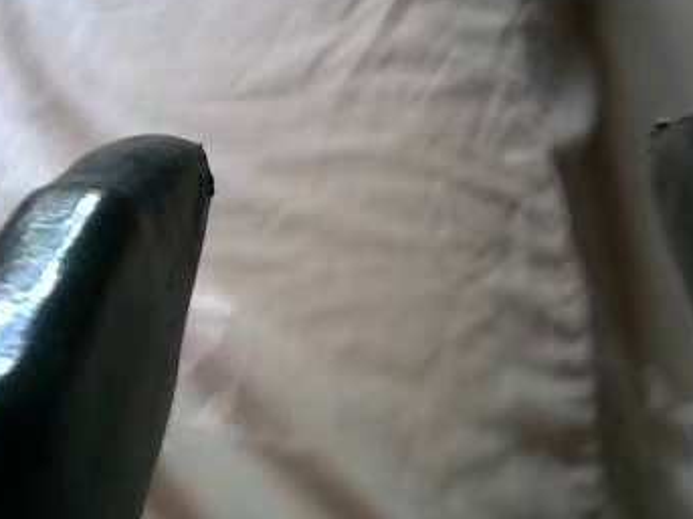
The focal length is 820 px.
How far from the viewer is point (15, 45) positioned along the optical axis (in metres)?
0.368

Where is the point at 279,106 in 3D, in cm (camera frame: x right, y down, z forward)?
(-2.6, -5.9, 30.8)

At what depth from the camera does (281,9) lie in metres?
0.349

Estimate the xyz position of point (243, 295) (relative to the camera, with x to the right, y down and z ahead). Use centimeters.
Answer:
(-3.1, 1.0, 24.9)

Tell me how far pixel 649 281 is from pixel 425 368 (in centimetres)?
19.6

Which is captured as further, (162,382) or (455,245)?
(455,245)

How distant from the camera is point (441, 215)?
262mm

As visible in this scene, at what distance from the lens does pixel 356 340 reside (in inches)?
9.18

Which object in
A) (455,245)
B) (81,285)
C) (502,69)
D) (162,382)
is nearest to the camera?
(81,285)

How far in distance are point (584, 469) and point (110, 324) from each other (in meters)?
0.185

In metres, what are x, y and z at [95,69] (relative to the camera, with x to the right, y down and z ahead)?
(-0.105, -0.081, 0.346)

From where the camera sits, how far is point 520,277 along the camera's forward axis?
0.250 m

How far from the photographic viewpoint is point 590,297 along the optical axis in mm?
262

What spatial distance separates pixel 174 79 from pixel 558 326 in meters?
0.185

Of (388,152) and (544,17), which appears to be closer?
(388,152)

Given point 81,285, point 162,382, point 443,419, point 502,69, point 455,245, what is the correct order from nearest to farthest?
point 81,285 → point 162,382 → point 443,419 → point 455,245 → point 502,69

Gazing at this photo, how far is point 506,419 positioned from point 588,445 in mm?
29

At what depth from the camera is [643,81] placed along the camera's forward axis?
465 millimetres

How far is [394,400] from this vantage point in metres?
0.219

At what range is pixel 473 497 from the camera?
20.4cm

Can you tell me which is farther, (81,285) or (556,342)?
(556,342)

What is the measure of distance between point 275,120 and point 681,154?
0.745 ft

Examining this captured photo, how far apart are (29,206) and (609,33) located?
473 mm
